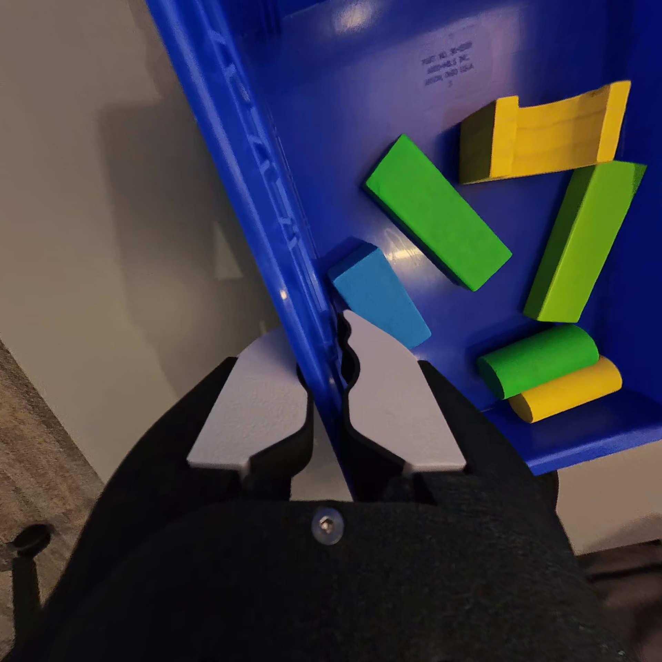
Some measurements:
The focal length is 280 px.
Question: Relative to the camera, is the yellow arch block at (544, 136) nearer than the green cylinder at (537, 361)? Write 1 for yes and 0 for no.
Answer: 1

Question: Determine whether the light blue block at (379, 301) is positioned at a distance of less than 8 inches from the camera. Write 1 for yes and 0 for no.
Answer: 1

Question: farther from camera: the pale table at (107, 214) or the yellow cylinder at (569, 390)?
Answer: It would be the yellow cylinder.

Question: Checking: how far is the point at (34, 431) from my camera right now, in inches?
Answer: Around 40.3 inches.

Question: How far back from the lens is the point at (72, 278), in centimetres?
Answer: It's roughly 16.2 centimetres from the lens.

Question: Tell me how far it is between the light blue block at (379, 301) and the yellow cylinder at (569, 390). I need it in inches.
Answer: About 5.9 inches apart.

